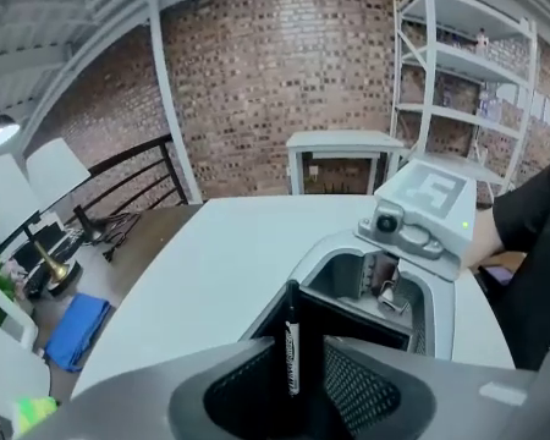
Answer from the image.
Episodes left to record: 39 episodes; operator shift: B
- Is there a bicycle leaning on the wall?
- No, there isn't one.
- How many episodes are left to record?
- 39 episodes
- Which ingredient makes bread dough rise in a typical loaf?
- Yeast
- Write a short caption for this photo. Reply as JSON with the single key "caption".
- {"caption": "A wide-angle view of a white table in a room with a brick wall"}
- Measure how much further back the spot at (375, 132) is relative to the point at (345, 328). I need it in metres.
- approximately 1.42 m
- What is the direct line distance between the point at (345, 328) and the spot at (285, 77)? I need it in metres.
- approximately 2.00 m
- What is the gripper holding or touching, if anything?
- It appears to be holding a black marker with white lettering between its dark textured fingers.
